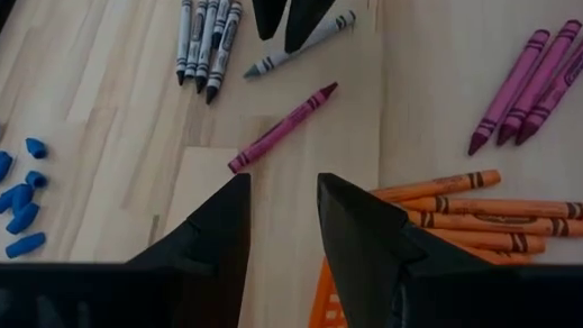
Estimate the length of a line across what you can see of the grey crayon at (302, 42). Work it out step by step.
Actual size ≈ 9.3 cm
Opposite edges: (243, 76), (354, 13)
Apparent size = √((354 − 243)² + (76 − 13)²) = 128 px
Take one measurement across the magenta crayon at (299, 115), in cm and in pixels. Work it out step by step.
Actual size ≈ 9.0 cm
Opposite edges: (232, 169), (337, 85)
Apparent size = √((337 − 232)² + (169 − 85)²) = 134 px
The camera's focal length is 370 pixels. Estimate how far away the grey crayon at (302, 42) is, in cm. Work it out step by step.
Depth = focal length × actual size ÷ apparent size = 370 × 9.3 ÷ 128 = 26.9 cm
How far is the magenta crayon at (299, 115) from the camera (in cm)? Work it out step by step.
Depth = focal length × actual size ÷ apparent size = 370 × 9.0 ÷ 134 = 24.9 cm
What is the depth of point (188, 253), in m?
0.06
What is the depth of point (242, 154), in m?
0.24
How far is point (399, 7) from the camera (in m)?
0.26
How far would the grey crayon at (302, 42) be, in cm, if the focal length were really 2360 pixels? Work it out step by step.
Depth = focal length × actual size ÷ apparent size = 2360 × 9.3 ÷ 128 = 171.5 cm
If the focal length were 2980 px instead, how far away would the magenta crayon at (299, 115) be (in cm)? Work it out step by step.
Depth = focal length × actual size ÷ apparent size = 2980 × 9.0 ÷ 134 = 200.1 cm
